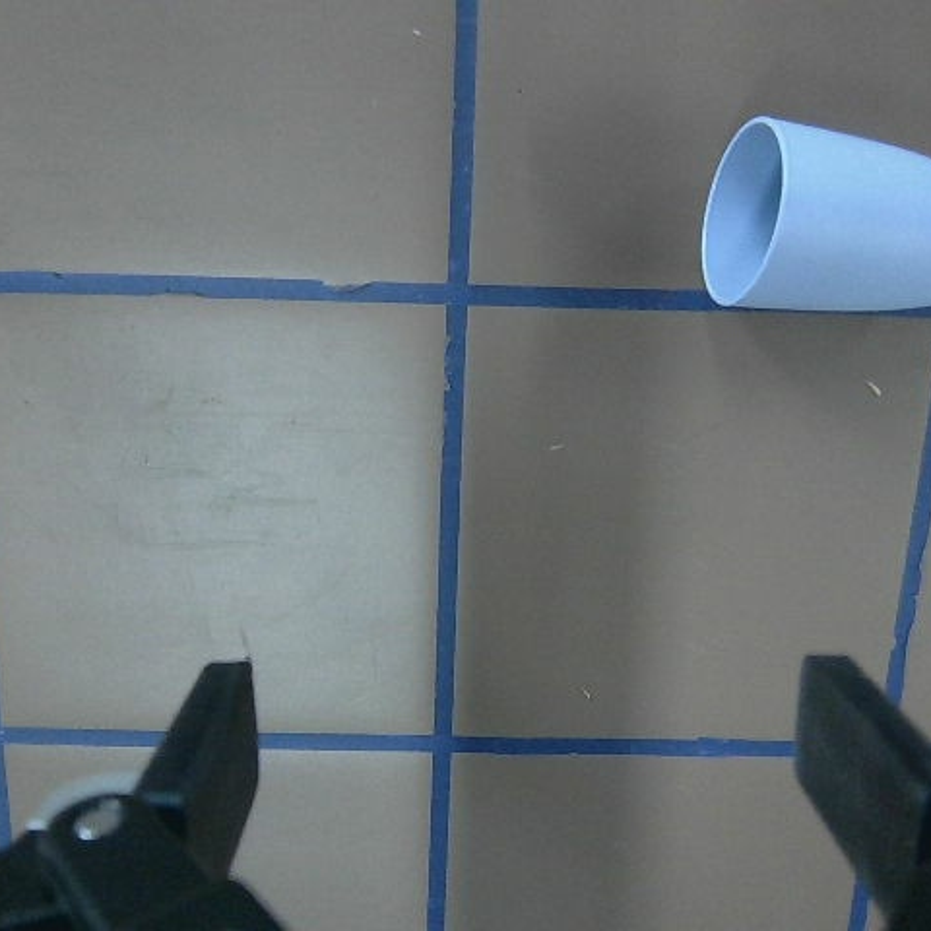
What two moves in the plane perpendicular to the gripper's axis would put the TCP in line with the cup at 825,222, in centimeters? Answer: 12.4 centimeters to the right, 8.9 centimeters up
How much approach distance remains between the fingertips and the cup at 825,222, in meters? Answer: 0.214 meters
